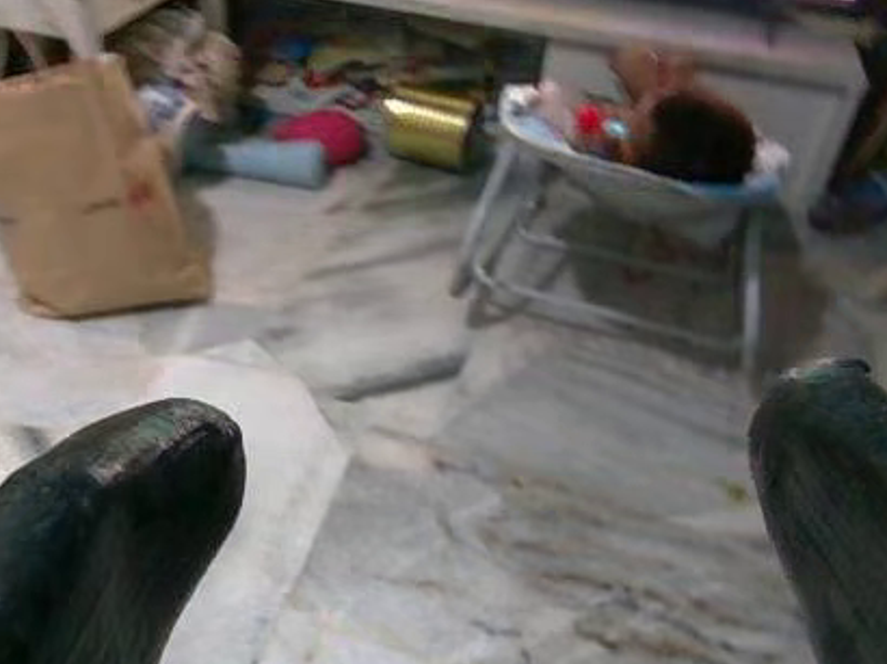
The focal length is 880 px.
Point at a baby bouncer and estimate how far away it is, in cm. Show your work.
Pixel: (706, 217)
Opposite edges: (486, 186), (761, 257)
Size in the image = √((761 − 486)² + (257 − 186)²) = 284 px
Actual size ≈ 38.2 cm
Distance from the camera = focal length × actual size ÷ size in the image = 880 × 38.2 ÷ 284 = 118.4 cm
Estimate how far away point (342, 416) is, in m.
1.19
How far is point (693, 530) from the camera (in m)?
1.08
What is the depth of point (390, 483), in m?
1.11
